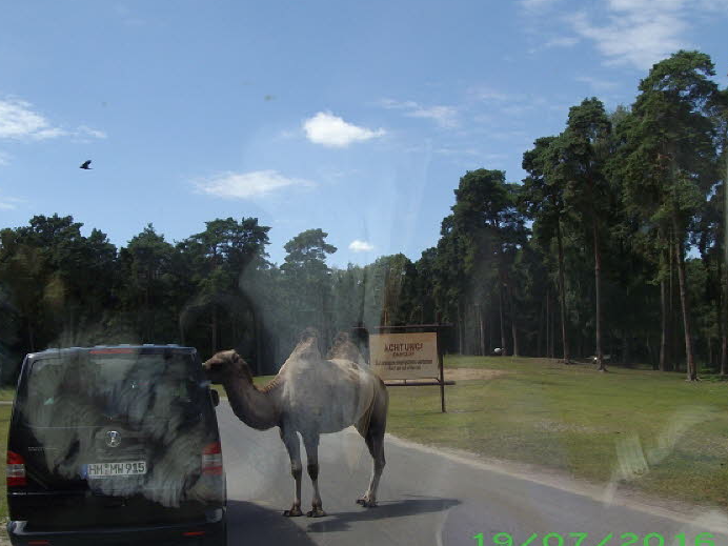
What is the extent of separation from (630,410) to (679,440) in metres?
8.23

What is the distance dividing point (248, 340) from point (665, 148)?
4762 cm

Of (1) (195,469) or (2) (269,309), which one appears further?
(2) (269,309)

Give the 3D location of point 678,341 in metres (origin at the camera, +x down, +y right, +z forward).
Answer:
(7.03, 32.23, 77.86)

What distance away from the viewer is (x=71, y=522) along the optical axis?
6513 mm

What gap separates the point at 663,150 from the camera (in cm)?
4456

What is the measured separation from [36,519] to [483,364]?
49171 mm

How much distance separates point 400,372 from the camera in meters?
25.3

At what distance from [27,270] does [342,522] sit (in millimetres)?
64495

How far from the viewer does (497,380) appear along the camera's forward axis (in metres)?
42.8

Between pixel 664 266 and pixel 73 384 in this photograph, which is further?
pixel 664 266

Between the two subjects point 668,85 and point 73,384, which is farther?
point 668,85

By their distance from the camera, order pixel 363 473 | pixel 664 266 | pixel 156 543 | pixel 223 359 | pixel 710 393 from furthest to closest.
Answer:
pixel 664 266 → pixel 710 393 → pixel 363 473 → pixel 223 359 → pixel 156 543

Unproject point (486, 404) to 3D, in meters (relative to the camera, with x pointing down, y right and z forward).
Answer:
(5.06, 4.71, 29.06)

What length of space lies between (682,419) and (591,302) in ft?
186

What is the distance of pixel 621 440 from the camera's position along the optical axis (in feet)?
54.7

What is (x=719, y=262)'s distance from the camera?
51.7 metres

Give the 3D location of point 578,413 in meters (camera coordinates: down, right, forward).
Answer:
(4.43, 6.72, 23.74)

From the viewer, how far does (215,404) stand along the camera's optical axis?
7.76m

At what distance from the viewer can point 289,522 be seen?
29.4ft

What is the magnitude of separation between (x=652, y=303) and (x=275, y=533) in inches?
2745

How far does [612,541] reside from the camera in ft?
25.3

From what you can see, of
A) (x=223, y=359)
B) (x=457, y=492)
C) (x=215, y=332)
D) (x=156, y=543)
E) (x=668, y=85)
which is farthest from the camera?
(x=215, y=332)
